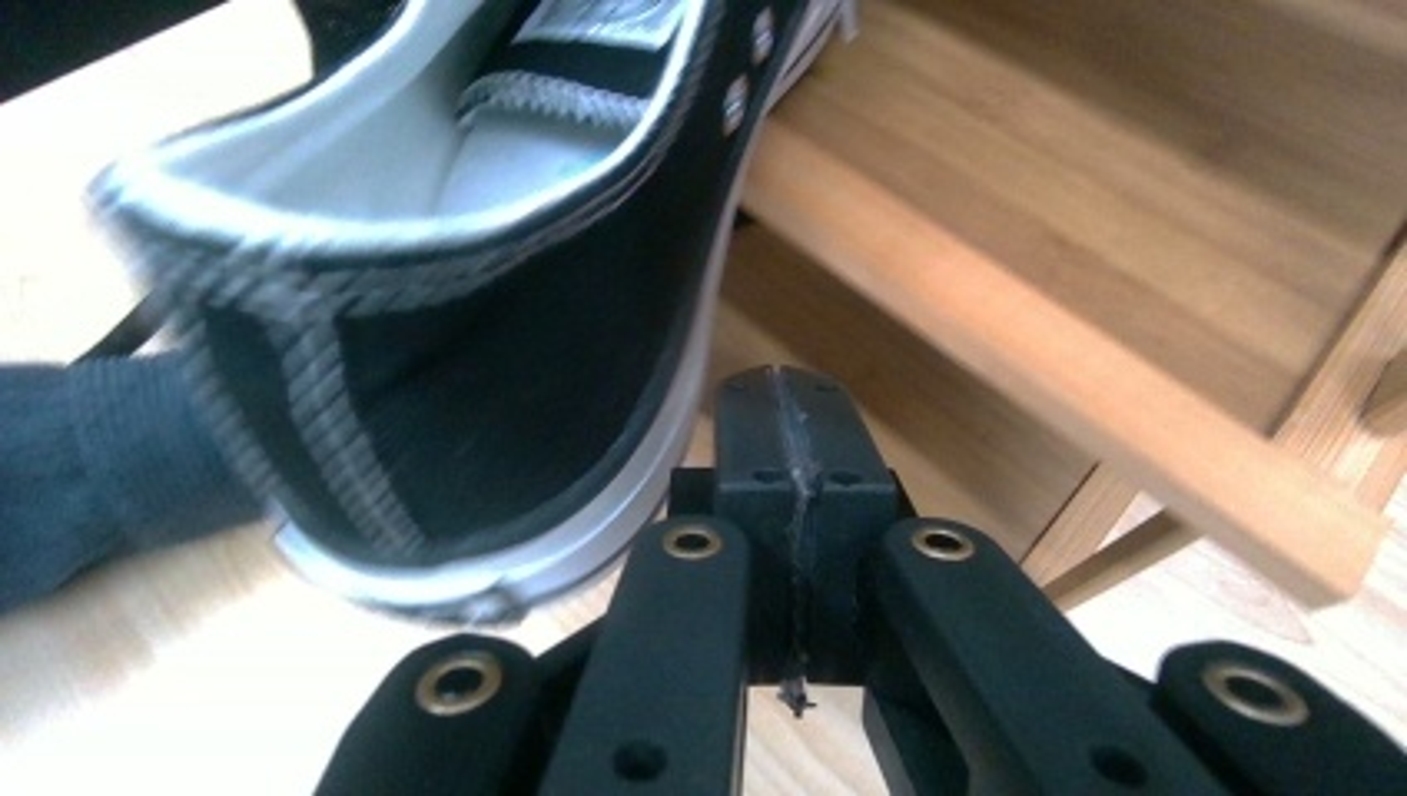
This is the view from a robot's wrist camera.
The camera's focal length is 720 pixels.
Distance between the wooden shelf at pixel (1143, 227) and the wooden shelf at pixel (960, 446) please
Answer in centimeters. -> around 18.6 centimetres
